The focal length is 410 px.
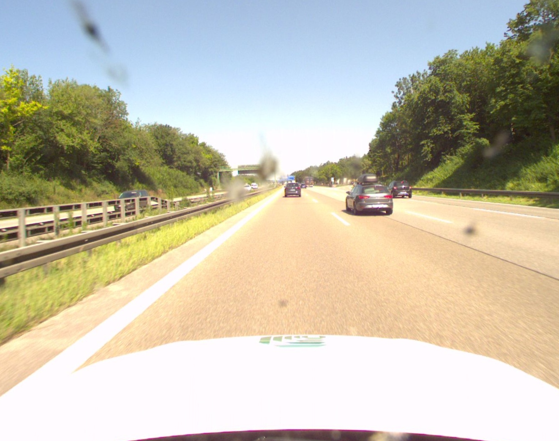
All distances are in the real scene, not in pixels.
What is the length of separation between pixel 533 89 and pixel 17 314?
37412 millimetres

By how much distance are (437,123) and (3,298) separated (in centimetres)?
6004

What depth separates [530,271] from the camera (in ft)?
21.9

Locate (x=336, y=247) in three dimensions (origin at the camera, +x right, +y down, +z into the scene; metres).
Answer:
(1.31, 0.58, 9.55)

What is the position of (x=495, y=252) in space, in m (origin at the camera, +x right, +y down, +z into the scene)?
(4.40, 0.62, 8.37)

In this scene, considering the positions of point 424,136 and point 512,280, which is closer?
point 512,280

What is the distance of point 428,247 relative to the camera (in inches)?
362

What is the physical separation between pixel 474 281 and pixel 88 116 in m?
58.1

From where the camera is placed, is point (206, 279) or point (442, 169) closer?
point (206, 279)

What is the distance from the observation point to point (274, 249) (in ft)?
30.6

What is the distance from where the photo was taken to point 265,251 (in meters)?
8.99

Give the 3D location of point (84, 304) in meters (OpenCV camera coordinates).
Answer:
(-2.47, 1.02, 5.37)

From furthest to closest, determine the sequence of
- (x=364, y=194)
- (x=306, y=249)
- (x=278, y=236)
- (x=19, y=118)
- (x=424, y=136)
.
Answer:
(x=424, y=136) > (x=19, y=118) > (x=364, y=194) > (x=278, y=236) > (x=306, y=249)

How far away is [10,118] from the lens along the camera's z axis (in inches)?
1740

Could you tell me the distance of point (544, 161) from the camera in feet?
97.6

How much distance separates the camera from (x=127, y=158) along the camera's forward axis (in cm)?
6391

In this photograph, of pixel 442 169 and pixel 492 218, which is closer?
pixel 492 218

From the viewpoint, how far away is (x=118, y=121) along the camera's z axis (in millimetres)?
64818

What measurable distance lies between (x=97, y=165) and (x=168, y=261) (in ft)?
202

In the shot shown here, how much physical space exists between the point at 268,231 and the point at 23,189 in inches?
1471

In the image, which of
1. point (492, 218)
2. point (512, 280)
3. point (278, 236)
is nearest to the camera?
point (512, 280)

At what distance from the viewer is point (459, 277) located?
6341 mm

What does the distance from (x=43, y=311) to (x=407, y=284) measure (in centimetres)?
473
